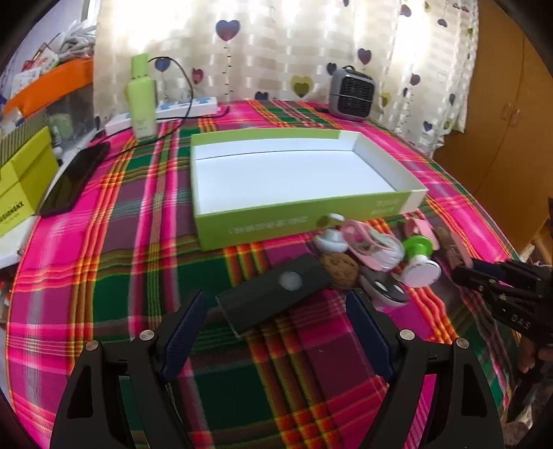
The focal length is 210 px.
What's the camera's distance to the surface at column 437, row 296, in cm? ~14.4 cm
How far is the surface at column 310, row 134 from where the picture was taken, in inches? ~10.3 in
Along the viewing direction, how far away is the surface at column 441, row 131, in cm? ~69.6 cm
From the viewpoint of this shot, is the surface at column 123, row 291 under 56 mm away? no
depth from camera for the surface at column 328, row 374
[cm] ~10.4 cm
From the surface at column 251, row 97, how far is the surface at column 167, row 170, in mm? ~414 mm
